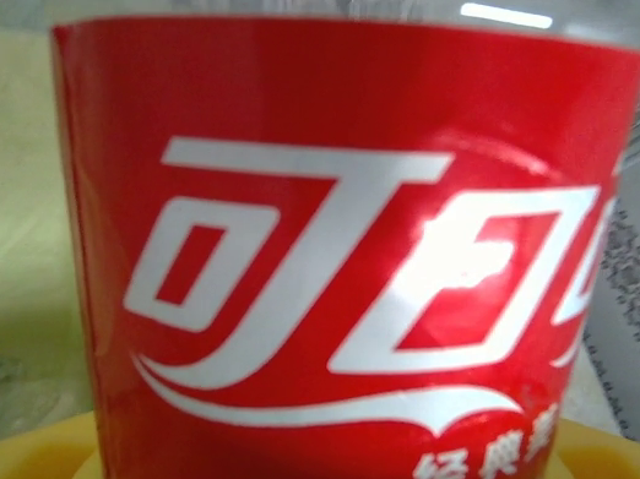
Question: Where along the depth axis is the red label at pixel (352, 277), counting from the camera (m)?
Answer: 0.049 m

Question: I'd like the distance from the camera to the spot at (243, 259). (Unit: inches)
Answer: 2.0 in

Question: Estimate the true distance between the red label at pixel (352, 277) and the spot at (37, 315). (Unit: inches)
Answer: 12.4 in

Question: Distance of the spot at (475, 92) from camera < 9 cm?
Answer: yes

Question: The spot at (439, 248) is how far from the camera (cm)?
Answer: 4.9 cm

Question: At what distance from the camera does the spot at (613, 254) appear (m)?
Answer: 0.761 m

